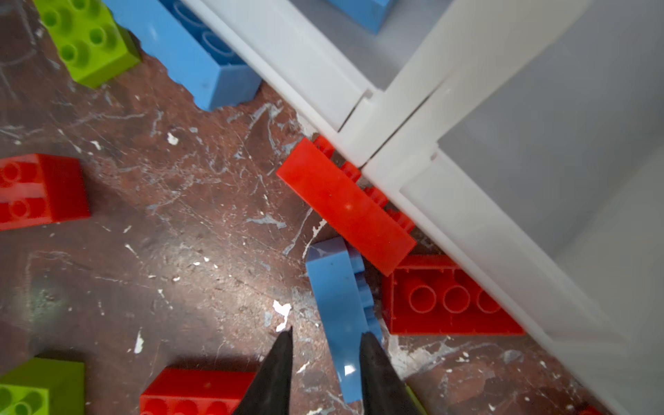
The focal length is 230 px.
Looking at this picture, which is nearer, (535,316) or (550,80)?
(535,316)

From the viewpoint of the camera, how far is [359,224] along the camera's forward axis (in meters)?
0.10

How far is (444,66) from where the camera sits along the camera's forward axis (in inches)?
2.40

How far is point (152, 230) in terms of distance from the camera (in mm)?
132

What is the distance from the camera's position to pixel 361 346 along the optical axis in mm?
88

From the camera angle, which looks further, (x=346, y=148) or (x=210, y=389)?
(x=210, y=389)

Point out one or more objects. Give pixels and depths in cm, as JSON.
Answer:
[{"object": "blue brick", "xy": [334, 298], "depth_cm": 10.2}]

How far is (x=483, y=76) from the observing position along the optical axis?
0.06 m

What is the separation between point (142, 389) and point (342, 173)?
0.17 meters

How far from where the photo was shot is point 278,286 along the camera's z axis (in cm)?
13.4

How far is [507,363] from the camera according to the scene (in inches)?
5.36

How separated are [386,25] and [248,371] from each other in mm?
194

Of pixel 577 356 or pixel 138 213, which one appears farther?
pixel 138 213

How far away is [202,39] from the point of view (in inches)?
3.89

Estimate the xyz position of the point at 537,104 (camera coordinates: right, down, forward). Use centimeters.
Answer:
(11.0, -5.0, 12.0)

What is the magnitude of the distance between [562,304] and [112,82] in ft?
0.75

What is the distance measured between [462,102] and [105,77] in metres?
0.17

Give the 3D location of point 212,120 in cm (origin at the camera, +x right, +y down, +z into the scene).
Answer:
(-6.0, -4.5, 12.6)
